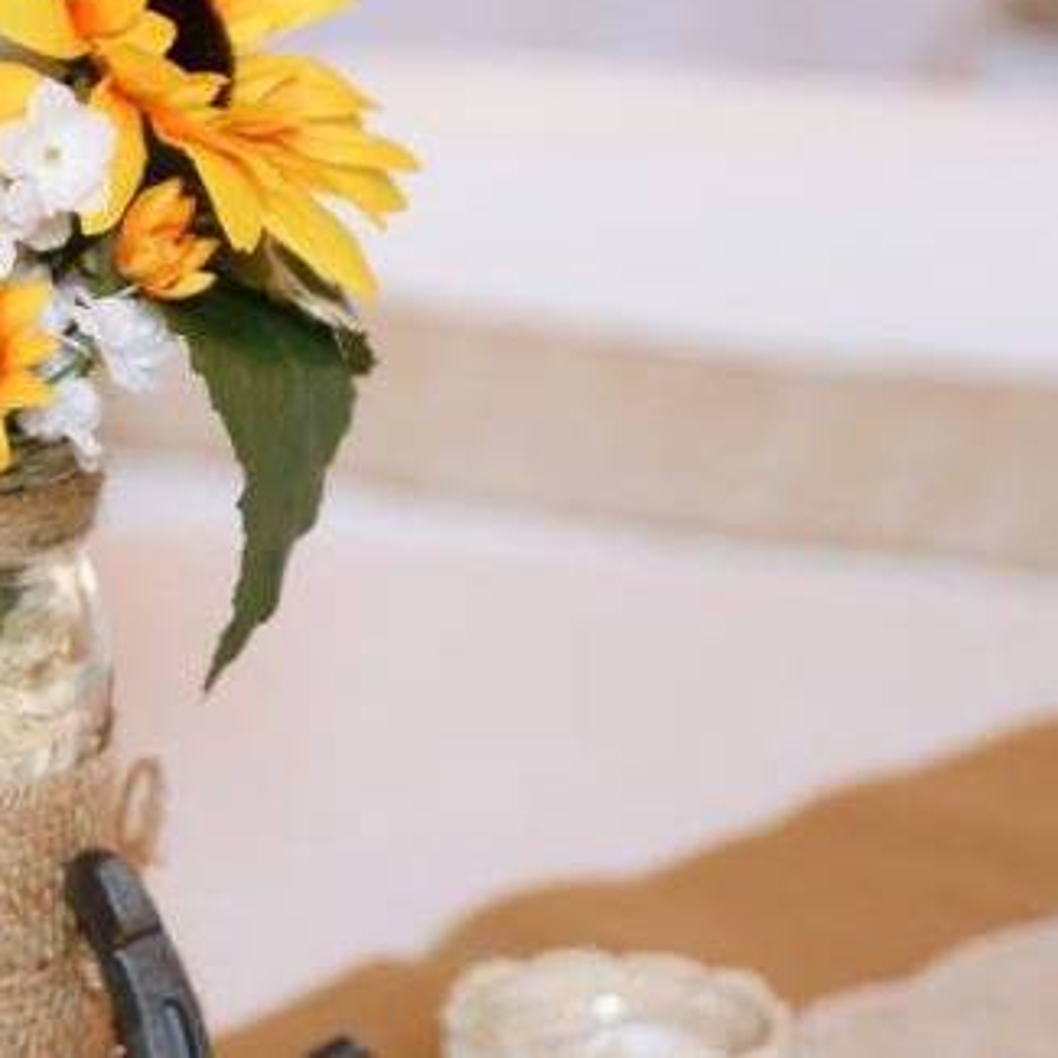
The scene depth at the sunflower at x=180, y=4 is 4.1 feet.
The scene depth at the green leaf at x=268, y=431 is 4.1 feet.
The scene depth at the spot at pixel x=249, y=734 is 5.5 feet.
The scene depth at the spot at pixel x=11, y=812 is 4.2 feet.
The scene depth at the spot at pixel x=877, y=668 is 5.8 feet.
